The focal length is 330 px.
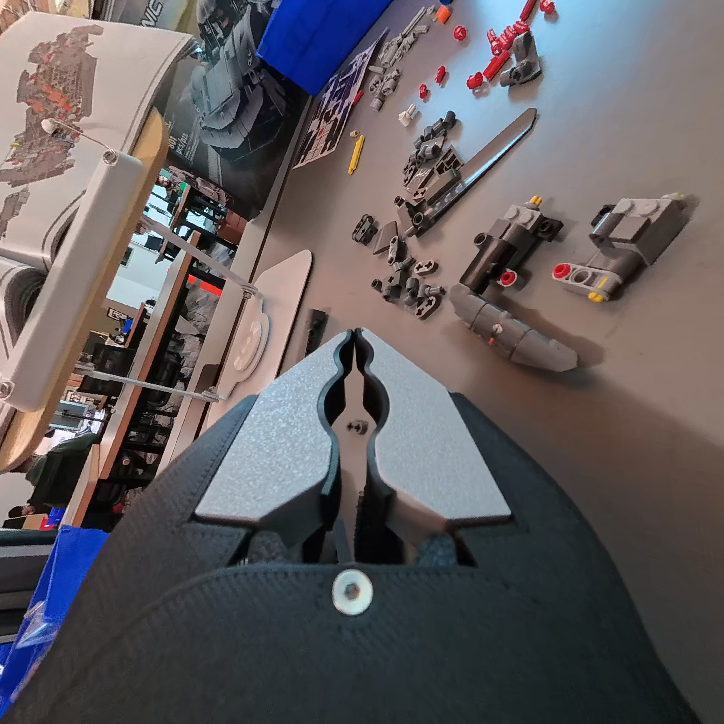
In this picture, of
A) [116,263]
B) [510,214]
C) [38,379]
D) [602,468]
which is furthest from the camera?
[116,263]

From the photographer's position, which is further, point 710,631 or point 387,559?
point 387,559

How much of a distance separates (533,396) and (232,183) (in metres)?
0.607

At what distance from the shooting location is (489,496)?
0.221ft

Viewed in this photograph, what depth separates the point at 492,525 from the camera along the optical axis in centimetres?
6.3

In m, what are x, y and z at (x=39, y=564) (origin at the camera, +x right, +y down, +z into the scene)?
(-0.535, 0.338, 0.525)

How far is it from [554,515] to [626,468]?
0.192 feet

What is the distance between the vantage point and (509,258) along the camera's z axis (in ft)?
0.482

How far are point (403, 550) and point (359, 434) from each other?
68 millimetres

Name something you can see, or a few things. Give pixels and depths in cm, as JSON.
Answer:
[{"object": "curved grey assembly", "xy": [513, 334], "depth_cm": 13.0}, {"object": "grey table", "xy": [597, 440], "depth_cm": 11.0}, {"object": "long dark beam", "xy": [315, 329], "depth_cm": 27.4}]

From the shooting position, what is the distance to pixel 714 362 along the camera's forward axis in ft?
0.314

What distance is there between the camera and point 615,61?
152mm

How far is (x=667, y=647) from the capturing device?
0.084 metres

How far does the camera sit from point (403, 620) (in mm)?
46

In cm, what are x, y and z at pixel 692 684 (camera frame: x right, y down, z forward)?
(8.0, 7.8, 8.0)

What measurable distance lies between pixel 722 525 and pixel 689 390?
3.6 centimetres

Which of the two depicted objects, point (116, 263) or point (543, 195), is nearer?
point (543, 195)

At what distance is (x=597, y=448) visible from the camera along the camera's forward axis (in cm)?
10.9
